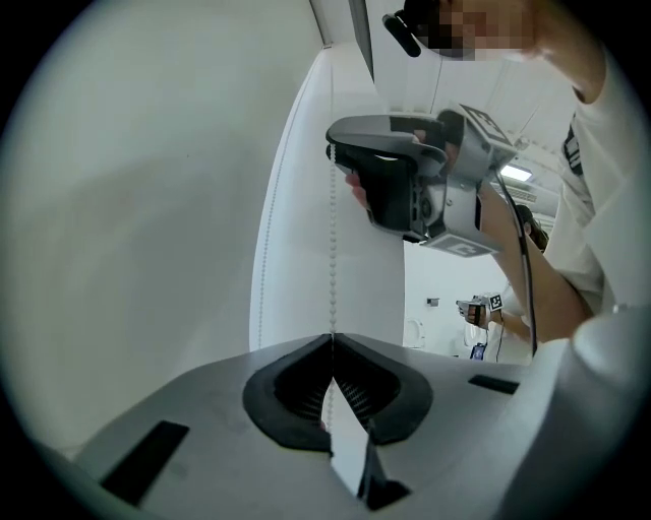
<question>Compared with pixel (442,235), is pixel (369,351) closer to the camera?
Options: Yes | No</question>
<answer>Yes</answer>
<question>the depth at pixel (356,146)?
Options: 7.1 cm | 12.3 cm</question>
<answer>12.3 cm</answer>
<question>i need the depth for pixel (279,367)
Options: 6.2 cm | 8.9 cm</question>
<answer>6.2 cm</answer>
<question>Estimate the distance from the camera to pixel (349,133).
Options: 11.8 cm | 27.0 cm | 40.7 cm | 17.9 cm</question>
<answer>11.8 cm</answer>
<question>From this vantage point, how far off is pixel (408,361)?
Options: 4.1 cm | 1.9 cm | 2.8 cm | 6.1 cm</question>
<answer>6.1 cm</answer>
<question>Give me the range from the camera to pixel (449,206).
Options: 11.8 cm | 21.9 cm</question>
<answer>11.8 cm</answer>
